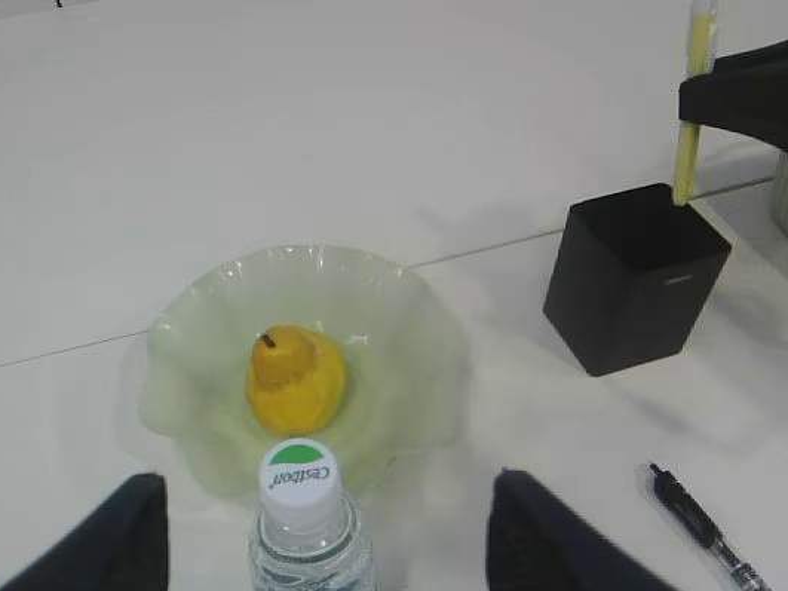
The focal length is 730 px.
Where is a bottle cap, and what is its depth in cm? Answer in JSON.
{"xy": [301, 486], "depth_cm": 27.7}
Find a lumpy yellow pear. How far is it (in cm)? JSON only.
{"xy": [299, 367], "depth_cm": 45.4}
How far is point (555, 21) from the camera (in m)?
0.86
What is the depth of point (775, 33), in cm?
80.9
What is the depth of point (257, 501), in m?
0.47
